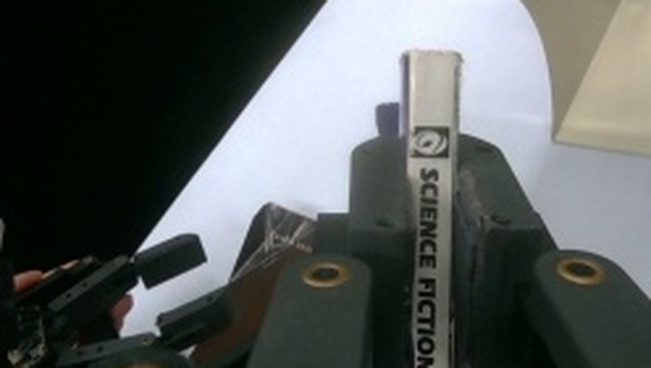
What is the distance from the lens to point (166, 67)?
1272 millimetres

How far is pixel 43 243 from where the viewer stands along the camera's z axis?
1.160 metres

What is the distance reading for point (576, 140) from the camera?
0.301 metres

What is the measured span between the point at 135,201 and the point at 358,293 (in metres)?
1.278

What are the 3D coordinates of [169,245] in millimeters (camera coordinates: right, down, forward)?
(-94, 37, 358)

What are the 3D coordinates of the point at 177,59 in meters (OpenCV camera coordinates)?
(-0.329, -0.280, 1.285)

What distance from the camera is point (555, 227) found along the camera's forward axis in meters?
0.281

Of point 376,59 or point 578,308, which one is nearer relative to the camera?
point 578,308

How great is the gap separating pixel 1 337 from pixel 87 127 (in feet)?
3.179

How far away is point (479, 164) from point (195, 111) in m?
1.300

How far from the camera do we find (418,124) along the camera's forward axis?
89mm

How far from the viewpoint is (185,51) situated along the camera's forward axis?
1296 mm

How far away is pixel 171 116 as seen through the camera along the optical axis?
1.300 metres

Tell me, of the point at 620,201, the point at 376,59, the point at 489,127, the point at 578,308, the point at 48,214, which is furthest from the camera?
the point at 48,214

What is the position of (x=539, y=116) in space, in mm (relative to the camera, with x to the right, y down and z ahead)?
(126, -39, 326)

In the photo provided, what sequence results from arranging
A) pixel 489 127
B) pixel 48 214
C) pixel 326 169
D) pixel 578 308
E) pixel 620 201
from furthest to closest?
1. pixel 48 214
2. pixel 326 169
3. pixel 489 127
4. pixel 620 201
5. pixel 578 308

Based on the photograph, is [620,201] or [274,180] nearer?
[620,201]

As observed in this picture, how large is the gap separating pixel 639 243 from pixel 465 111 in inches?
5.55

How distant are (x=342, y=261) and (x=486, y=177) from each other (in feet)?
0.098

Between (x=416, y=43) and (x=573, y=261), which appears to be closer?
(x=573, y=261)

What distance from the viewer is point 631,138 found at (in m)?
0.283

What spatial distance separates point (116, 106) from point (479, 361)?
4.036ft

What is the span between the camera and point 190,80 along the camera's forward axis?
4.330 feet
